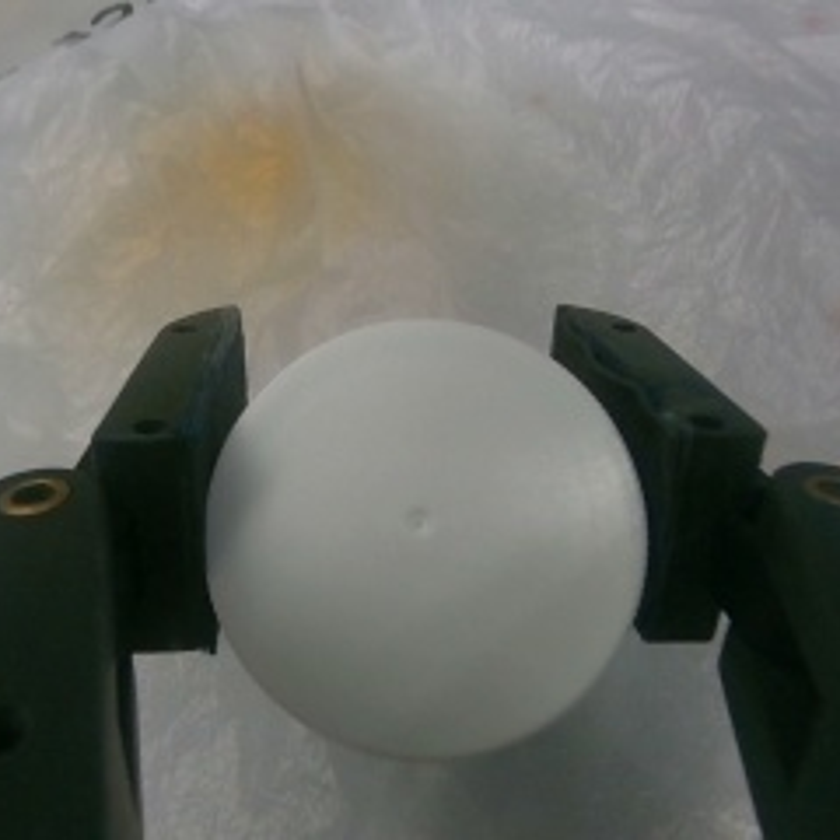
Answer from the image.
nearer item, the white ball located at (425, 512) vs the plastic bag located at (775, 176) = the white ball
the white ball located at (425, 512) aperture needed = 4.7 cm
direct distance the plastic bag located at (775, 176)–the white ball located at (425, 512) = 13.9 cm
